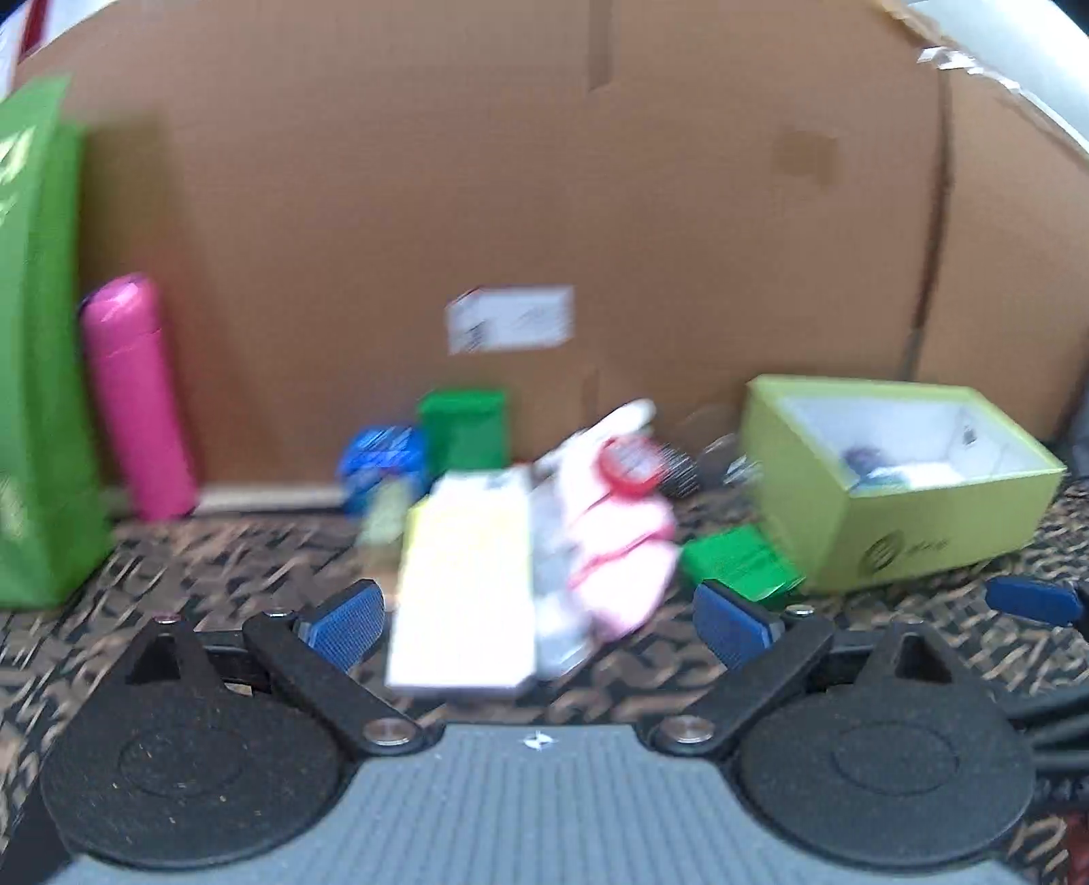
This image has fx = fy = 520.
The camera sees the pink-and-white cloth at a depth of 29 centimetres.
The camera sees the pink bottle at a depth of 28 centimetres.
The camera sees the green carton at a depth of 37 centimetres.
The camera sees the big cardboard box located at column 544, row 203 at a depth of 31 centimetres.
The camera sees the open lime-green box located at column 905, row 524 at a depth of 25 centimetres.
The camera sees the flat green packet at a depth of 30 centimetres.
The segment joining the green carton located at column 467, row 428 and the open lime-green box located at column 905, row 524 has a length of 30 centimetres.
